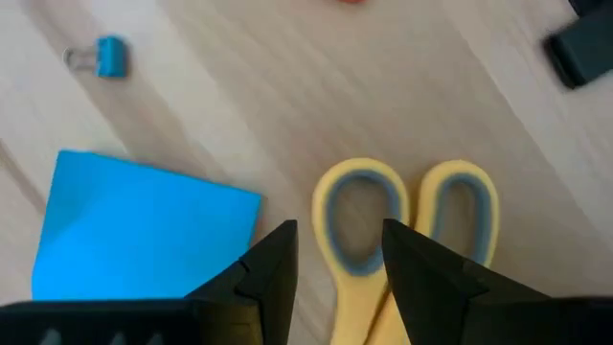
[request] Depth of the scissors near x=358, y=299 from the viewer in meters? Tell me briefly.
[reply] The scissors near x=358, y=299 lies at roughly 0.116 meters from the camera.
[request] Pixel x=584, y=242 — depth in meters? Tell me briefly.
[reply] The estimated depth of pixel x=584, y=242 from the camera is 0.117 meters.
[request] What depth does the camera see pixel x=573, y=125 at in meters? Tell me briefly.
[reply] From where the picture was taken, pixel x=573, y=125 is about 0.116 meters away.
